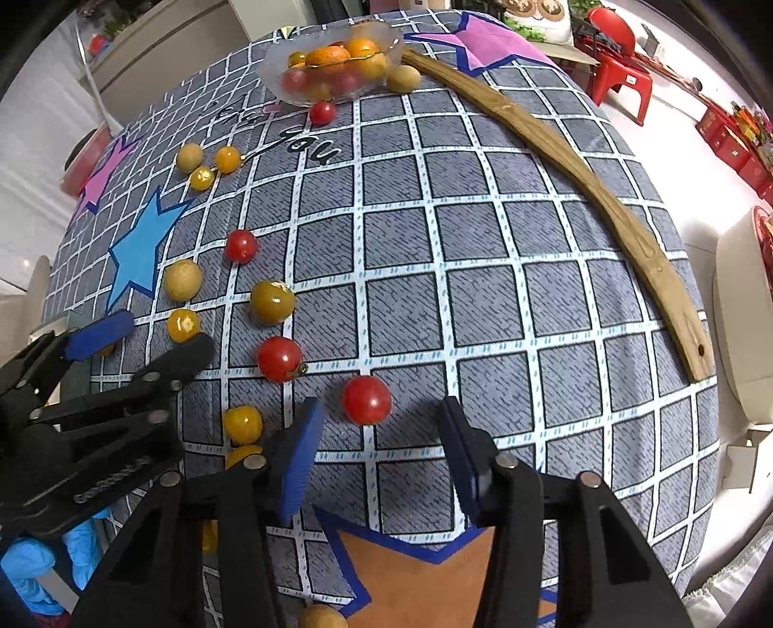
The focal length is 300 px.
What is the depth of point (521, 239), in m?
0.14
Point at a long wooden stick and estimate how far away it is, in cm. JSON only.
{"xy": [570, 164], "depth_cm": 13.7}
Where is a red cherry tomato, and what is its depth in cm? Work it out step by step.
Pixel: (366, 400)
Opposite edges: (341, 402), (392, 398)
Size in pixels = √((392 - 341)² + (402 - 398)²) = 51 px
Physical size ≈ 2.1 cm
Distance = focal length × physical size / size in pixels = 300 × 2.1 / 51 = 12.4 cm
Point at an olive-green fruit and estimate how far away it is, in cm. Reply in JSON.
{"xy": [272, 302], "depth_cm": 13.3}
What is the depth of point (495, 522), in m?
0.06
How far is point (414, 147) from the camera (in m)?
0.16
